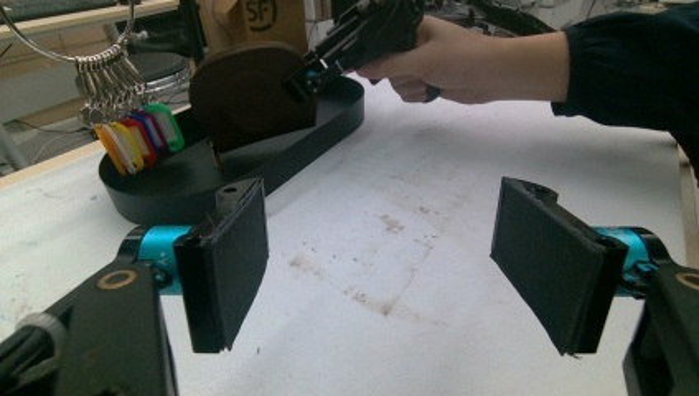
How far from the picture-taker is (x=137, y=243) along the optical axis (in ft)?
0.268

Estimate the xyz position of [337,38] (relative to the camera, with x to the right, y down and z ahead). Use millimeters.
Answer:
(-11, -138, 310)

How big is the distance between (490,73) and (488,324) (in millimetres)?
215

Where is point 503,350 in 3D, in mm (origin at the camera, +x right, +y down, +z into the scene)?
(80, 79, 185)

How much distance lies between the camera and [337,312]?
0.208 meters

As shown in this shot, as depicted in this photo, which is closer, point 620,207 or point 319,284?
point 319,284

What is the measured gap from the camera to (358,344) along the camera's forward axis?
0.628 feet

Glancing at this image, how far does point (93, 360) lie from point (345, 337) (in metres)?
0.159

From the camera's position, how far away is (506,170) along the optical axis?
1.052 feet

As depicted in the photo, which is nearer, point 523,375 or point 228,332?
point 228,332

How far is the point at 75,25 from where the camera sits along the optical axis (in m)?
1.140

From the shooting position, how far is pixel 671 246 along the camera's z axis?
239 mm

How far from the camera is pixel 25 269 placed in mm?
246

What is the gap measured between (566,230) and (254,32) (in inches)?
107.01

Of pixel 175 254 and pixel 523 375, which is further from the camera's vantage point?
pixel 523 375

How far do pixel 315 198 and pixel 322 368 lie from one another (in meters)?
0.146

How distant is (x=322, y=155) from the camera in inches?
13.97

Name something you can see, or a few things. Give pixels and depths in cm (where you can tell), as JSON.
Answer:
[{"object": "pouch", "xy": [244, 94], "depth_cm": 30.8}, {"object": "tray", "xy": [272, 155]}]
